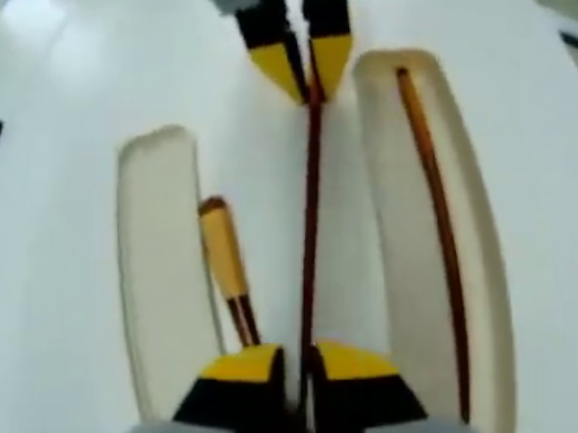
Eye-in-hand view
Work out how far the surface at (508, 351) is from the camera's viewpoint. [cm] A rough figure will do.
Approximately 12 centimetres.

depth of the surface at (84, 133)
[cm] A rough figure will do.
Approximately 21 centimetres.

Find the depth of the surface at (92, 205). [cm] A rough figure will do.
It's roughly 19 centimetres from the lens.

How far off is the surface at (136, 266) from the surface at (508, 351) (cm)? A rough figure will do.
I'd say 20 centimetres.

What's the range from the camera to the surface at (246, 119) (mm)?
Looks like 185 millimetres.

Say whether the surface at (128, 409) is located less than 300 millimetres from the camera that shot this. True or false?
true

